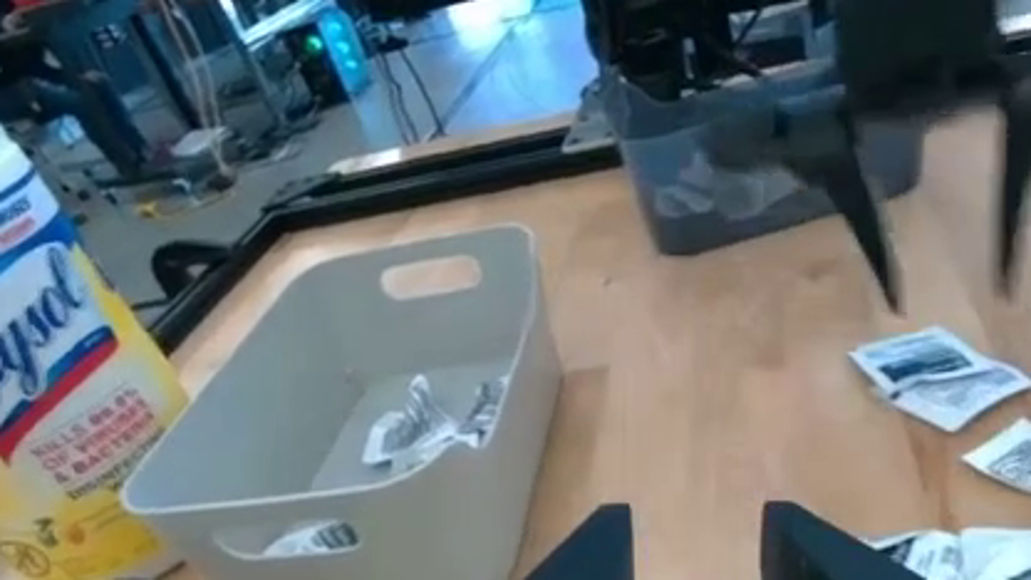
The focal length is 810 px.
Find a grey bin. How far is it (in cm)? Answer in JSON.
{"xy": [254, 472], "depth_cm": 37.0}
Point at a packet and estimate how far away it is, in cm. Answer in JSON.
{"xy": [943, 382], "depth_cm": 35.8}
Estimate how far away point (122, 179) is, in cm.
398.8
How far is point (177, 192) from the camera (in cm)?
386.2
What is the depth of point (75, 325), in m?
0.33
